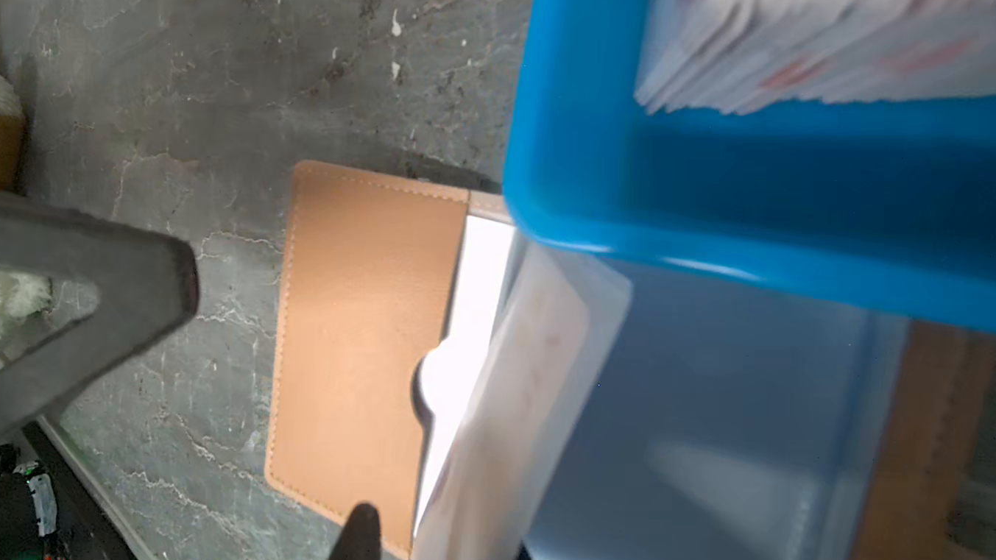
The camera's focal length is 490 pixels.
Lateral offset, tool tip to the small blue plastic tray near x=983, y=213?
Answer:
Close to 91 millimetres to the right.
